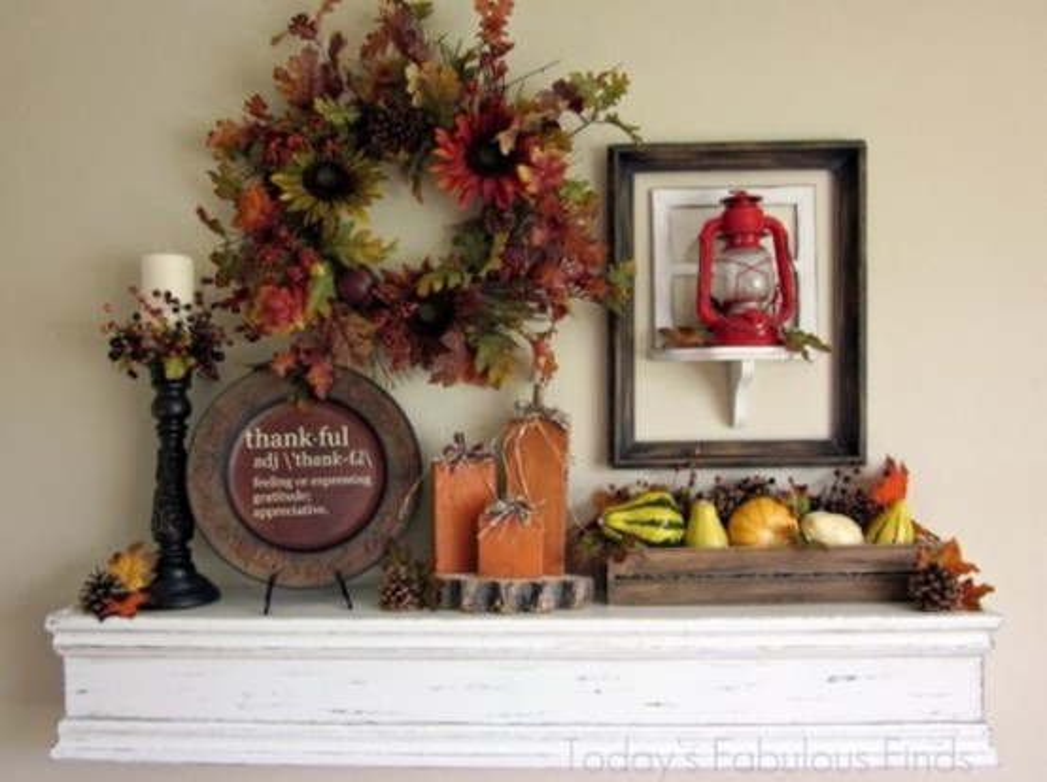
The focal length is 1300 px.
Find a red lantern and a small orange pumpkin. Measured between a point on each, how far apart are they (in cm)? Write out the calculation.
Red lantern: pixel (745, 276), depth ≈ 197.2 cm
Small orange pumpkin: pixel (762, 524), depth ≈ 198.8 cm
Difference in the image plane ≈ 37.8 cm
Depth difference = 198.8 - 197.2 = 1.6 cm
Total distance = √(difference in the image plane² + depth difference²) = √(37.8² + 1.6²) = 37.8 cm
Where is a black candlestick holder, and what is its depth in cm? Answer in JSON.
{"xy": [174, 503], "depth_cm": 202.1}
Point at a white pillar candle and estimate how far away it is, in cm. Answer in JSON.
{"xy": [169, 278], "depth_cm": 200.4}
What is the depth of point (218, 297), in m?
2.115
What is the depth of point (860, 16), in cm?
209.1
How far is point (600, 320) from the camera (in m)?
2.095
